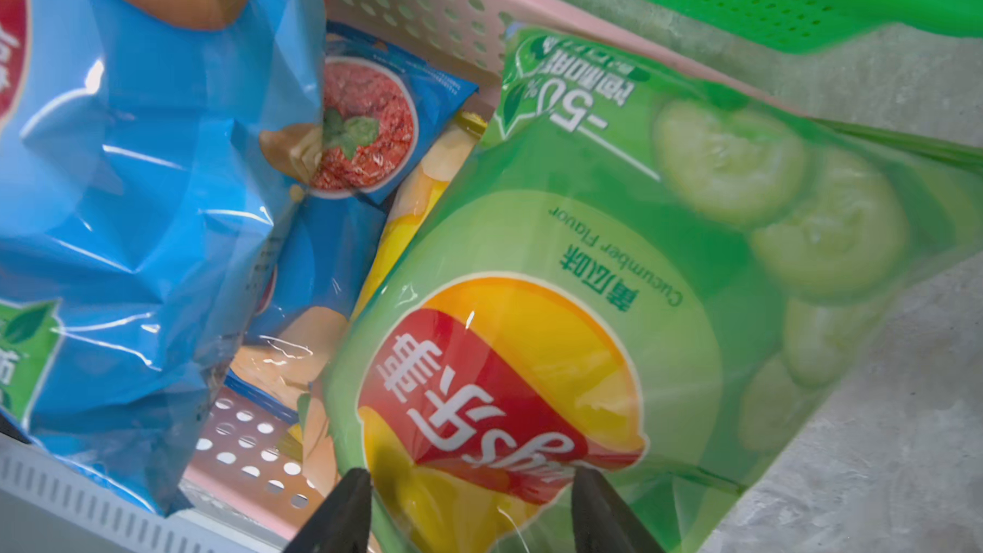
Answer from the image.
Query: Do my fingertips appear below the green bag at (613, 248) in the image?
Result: yes
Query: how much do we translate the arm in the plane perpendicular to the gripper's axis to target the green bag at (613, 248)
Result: right 0.04 m and up 0.05 m
